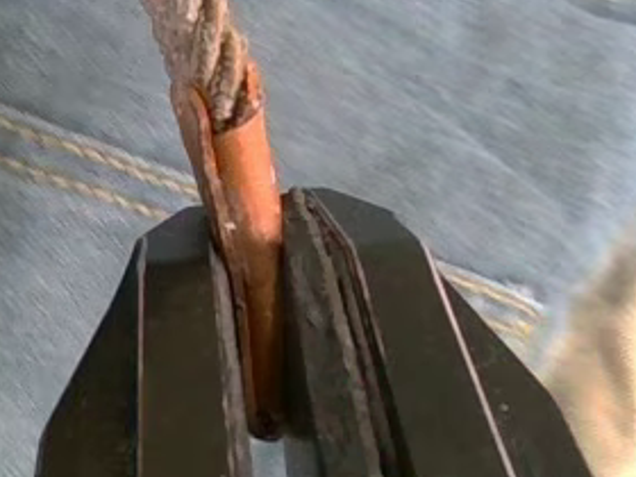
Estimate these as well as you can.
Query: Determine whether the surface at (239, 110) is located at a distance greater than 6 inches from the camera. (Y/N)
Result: N
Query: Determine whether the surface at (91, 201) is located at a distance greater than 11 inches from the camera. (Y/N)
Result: N
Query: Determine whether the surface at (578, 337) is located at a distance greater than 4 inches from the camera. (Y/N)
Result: Y
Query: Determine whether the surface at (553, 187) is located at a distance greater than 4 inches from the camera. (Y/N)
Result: Y
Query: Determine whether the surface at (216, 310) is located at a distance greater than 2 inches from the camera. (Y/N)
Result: Y
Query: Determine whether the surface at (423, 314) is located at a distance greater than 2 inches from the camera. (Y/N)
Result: Y
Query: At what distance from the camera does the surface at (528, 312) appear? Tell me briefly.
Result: About 8.4 inches.
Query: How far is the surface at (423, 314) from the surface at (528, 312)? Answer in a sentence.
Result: They're about 5.7 inches apart.
